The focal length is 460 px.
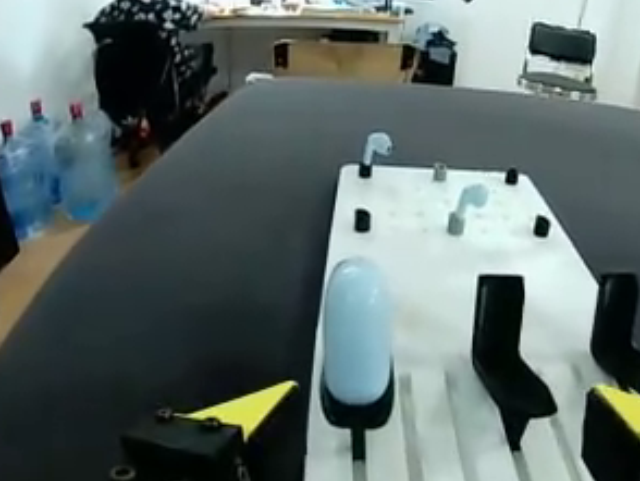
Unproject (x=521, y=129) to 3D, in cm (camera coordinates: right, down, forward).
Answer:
(23.2, -13.2, 48.9)

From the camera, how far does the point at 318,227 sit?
31.4 cm

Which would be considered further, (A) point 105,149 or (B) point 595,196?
(A) point 105,149

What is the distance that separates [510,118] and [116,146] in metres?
2.181

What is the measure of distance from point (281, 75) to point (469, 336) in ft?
4.577

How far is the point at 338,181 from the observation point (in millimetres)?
374

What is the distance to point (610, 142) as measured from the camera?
46.7 cm

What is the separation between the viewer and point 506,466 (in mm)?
144

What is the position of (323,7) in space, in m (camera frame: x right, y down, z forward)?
(-0.037, -1.167, 2.122)

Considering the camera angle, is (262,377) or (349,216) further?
(349,216)

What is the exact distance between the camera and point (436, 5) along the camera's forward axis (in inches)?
97.52

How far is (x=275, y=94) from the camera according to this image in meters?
0.613

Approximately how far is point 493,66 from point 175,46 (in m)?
1.901

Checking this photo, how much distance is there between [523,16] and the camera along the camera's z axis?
2393 mm

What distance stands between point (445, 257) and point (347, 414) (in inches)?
5.63

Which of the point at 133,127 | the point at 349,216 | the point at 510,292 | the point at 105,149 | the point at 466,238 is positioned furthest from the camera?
the point at 133,127

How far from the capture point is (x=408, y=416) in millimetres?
170

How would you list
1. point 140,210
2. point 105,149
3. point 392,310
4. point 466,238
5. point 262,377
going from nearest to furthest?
1. point 262,377
2. point 392,310
3. point 466,238
4. point 140,210
5. point 105,149

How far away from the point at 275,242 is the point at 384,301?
0.153 meters

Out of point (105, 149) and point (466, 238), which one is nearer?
point (466, 238)

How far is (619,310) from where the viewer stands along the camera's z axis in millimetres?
171

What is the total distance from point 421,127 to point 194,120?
6.402 feet

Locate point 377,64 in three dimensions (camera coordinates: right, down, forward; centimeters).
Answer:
(16.6, -56.3, 138.7)
